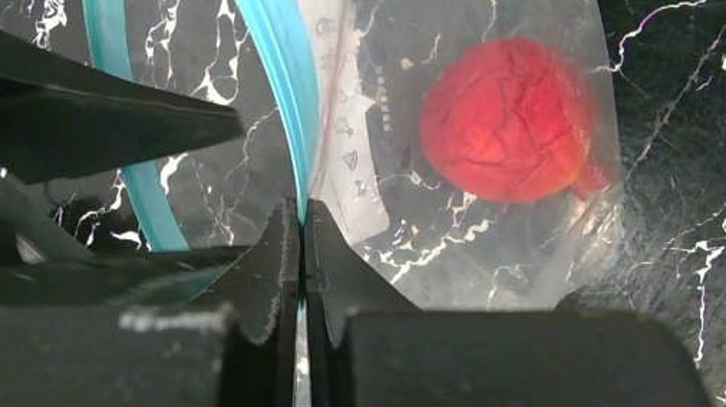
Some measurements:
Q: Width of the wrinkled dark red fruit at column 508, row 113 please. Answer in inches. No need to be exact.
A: 3 in
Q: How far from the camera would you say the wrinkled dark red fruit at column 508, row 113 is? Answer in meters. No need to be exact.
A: 0.26 m
